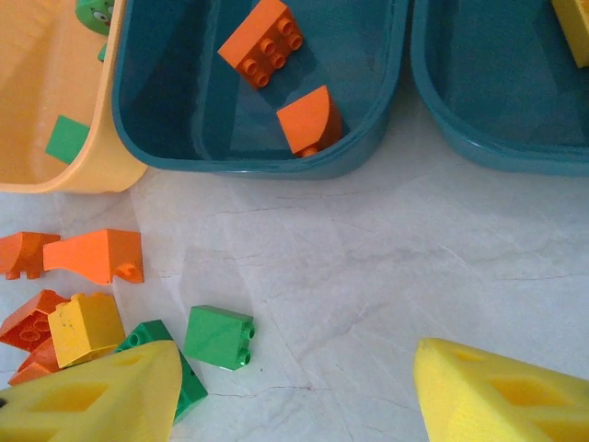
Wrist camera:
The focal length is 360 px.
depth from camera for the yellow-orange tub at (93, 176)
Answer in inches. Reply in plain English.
Close to 9.2 in.
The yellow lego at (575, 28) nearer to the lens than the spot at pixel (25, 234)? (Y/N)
Y
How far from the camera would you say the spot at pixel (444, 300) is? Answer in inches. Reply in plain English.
That's 7.7 in.
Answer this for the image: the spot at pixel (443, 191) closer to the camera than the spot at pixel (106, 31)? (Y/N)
Y
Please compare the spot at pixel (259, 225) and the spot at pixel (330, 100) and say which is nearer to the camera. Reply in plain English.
The spot at pixel (330, 100) is in front.
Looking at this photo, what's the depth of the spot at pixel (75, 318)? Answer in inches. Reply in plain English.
Its depth is about 9.7 in.
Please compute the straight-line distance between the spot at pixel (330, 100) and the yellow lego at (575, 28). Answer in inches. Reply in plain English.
About 4.8 in.
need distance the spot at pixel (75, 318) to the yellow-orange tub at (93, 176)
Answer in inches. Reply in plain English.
Estimated: 3.9 in.
